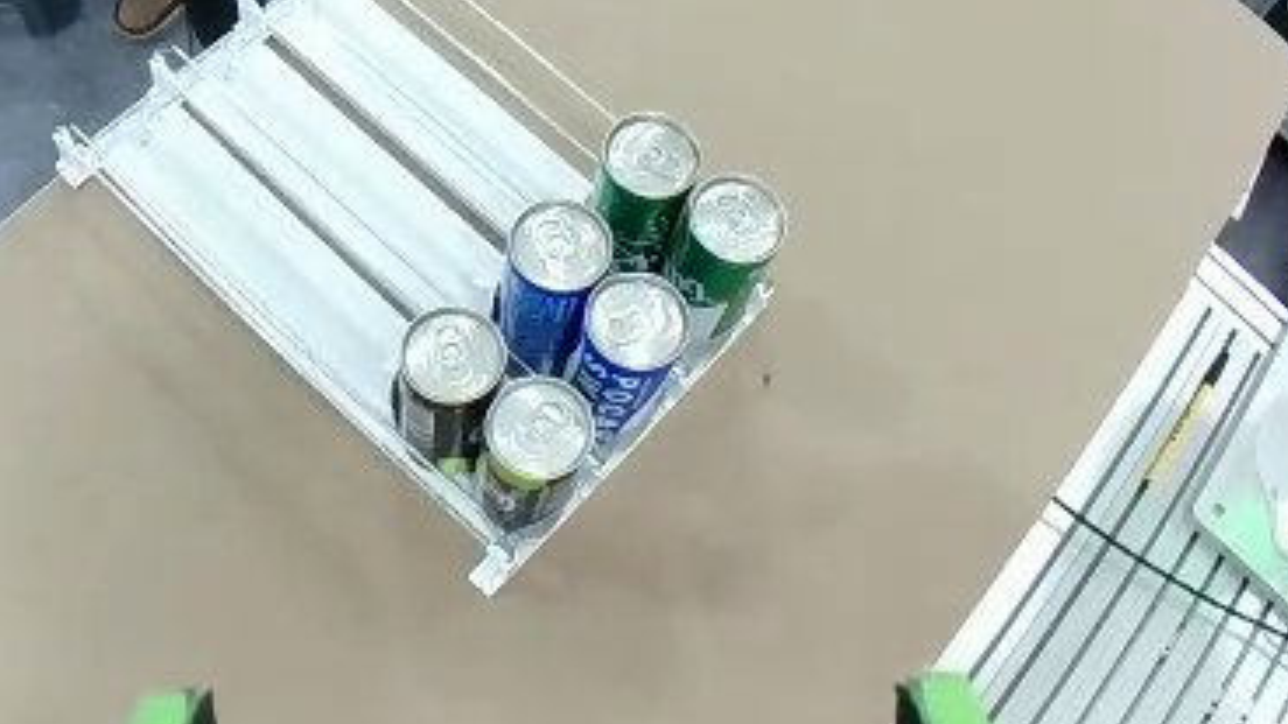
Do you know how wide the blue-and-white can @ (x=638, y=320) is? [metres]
0.04 m
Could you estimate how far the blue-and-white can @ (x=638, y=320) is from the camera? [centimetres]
60 cm
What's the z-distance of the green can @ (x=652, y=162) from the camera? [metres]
0.64 m
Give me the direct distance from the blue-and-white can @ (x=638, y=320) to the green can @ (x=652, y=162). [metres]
0.09 m
